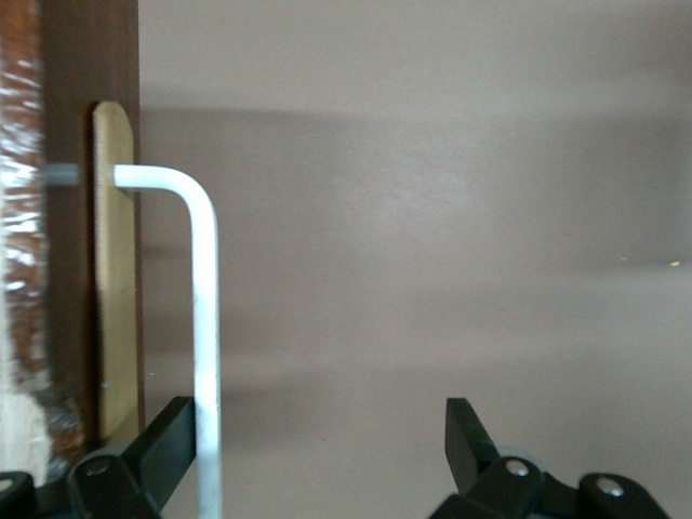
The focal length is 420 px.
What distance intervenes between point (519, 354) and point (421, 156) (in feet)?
0.55

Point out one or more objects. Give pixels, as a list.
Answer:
- handle bar [205,323]

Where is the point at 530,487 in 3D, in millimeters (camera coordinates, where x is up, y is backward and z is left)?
(-53, -98, -43)

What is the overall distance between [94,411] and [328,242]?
19.1cm

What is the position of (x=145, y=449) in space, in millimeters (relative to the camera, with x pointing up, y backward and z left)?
(-52, -116, 57)

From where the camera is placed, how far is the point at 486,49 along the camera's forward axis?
1.017 ft

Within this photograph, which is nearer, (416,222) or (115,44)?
(115,44)

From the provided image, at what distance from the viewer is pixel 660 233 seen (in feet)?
1.09

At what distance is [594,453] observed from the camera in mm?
329

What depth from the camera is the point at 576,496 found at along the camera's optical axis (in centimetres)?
10.1

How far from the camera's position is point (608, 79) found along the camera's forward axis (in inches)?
12.73

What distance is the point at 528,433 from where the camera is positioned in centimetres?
32.2

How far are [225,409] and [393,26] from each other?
29.7cm

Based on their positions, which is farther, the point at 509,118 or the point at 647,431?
the point at 647,431

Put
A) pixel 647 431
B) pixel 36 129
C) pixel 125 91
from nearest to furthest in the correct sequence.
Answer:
pixel 36 129, pixel 125 91, pixel 647 431

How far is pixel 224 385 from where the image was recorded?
0.29m

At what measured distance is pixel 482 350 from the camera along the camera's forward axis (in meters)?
0.32

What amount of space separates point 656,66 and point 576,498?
1.195ft
